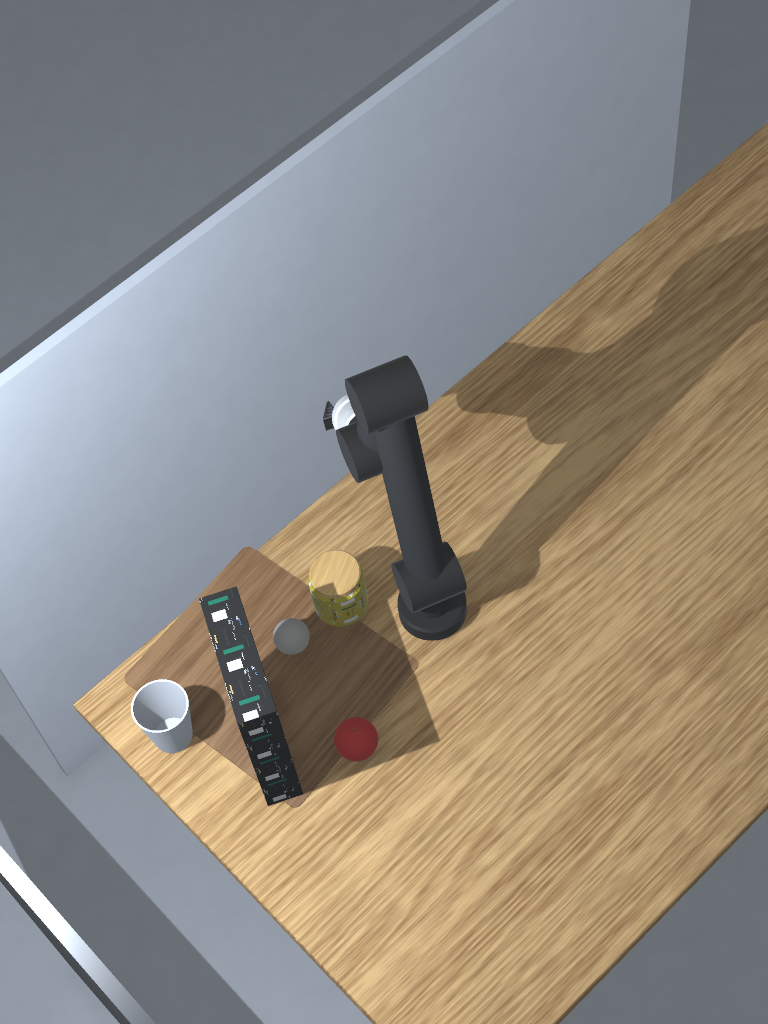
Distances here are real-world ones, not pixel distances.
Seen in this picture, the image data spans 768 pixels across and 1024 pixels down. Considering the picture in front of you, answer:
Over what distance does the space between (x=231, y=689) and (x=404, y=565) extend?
15.06 inches

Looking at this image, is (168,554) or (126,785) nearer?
(168,554)

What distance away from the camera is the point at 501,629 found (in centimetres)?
263.5

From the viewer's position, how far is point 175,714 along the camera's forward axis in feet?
8.483

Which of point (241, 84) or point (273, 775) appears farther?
point (241, 84)

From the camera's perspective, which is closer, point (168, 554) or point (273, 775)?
point (273, 775)

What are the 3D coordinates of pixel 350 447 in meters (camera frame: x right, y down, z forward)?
(-0.047, -0.090, 2.355)

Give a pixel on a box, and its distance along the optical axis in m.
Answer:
(250,695), 2.275 m

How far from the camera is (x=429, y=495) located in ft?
7.958

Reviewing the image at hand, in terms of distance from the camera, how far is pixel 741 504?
2717 millimetres

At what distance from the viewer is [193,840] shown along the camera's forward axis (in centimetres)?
339.7

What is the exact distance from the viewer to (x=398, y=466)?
235.5cm

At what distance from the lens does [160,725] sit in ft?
8.493

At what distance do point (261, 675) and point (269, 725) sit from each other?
0.069m

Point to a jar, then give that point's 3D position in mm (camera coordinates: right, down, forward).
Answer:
(338, 588), at (-69, 116, 2573)

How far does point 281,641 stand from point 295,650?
26mm

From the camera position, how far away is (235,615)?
234.0cm

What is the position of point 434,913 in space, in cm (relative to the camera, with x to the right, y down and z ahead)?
(7.2, 57.2, 241.0)

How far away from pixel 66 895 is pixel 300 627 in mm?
1078
